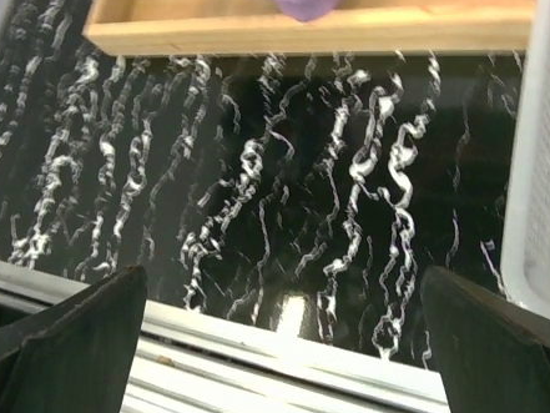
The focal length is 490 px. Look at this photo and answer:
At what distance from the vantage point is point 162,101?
0.635 meters

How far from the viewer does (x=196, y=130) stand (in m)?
0.599

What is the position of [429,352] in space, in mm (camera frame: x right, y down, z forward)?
(137, 129, 427)

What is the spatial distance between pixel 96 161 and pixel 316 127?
0.304 metres

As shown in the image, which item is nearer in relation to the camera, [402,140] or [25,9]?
[402,140]

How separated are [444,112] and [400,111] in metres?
0.044

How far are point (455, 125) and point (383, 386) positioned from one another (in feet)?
0.845

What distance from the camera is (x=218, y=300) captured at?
1.715 feet

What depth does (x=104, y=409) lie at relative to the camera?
4.59 inches

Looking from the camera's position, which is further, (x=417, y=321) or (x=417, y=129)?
(x=417, y=129)

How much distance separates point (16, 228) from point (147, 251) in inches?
8.90

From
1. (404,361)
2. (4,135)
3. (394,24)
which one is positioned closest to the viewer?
(404,361)

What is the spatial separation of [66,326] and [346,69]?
0.493m

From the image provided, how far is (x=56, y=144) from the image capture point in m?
0.690

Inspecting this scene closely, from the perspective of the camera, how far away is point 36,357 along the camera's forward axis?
0.087m

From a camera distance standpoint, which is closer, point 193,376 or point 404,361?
point 404,361

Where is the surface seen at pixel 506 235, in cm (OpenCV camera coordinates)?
(16.1, 2.0, 33.4)

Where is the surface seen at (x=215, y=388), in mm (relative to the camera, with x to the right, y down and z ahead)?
(-61, 185, 496)

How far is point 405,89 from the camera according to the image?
1.664 ft

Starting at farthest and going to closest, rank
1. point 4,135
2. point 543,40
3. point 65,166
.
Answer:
point 4,135 > point 65,166 > point 543,40

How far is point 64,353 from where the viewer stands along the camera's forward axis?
0.319 feet

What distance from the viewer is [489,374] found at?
0.097 metres

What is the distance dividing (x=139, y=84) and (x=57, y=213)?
20.3 cm
